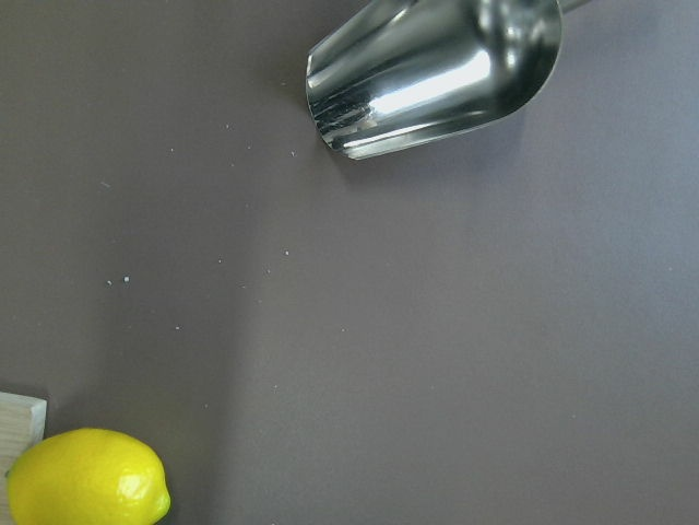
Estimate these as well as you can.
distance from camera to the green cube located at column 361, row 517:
not visible
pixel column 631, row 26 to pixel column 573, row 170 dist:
3.9 inches
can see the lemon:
yes
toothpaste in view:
no
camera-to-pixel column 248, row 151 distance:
12.6 inches
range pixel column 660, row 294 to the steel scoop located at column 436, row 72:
8.2 inches
